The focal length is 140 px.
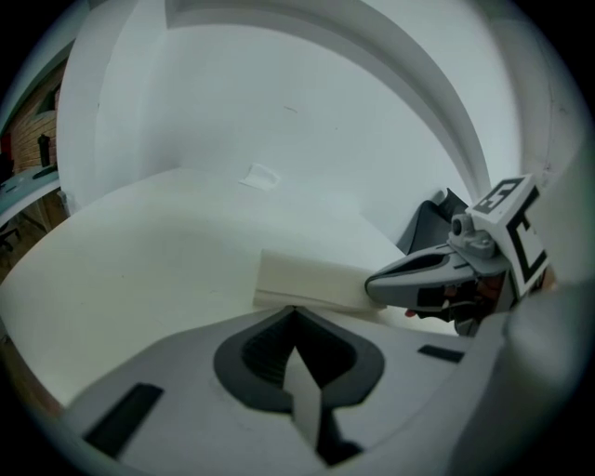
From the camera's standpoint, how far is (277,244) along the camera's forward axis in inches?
8.62

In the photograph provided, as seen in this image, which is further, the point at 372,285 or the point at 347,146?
the point at 347,146

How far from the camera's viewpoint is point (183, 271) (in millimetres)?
117

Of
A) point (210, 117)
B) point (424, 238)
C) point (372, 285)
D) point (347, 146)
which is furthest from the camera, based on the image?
point (424, 238)

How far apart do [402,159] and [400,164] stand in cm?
2.4

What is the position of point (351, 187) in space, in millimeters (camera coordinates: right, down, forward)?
(233, -214, 555)

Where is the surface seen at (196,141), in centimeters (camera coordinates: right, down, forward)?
(-34.7, -33.1, 36.7)

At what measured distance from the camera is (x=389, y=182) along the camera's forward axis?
0.561m

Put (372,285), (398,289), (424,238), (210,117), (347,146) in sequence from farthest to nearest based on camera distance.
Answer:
1. (424,238)
2. (347,146)
3. (210,117)
4. (372,285)
5. (398,289)

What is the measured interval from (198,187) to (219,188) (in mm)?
56

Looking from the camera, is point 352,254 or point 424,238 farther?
point 424,238

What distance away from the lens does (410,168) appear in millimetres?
529

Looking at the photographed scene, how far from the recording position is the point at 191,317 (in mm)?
88

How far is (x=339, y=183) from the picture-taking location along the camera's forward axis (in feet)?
1.770

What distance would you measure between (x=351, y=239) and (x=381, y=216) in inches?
17.95

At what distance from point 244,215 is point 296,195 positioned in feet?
0.929

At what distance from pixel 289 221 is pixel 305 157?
1.007 ft

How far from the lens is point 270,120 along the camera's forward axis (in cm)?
37.8

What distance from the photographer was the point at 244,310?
113 mm

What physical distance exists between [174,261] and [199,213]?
11.9 cm

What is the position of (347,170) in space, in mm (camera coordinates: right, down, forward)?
(201, -268, 513)

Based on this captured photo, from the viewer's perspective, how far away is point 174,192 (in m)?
0.237

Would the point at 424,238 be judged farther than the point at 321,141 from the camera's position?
Yes
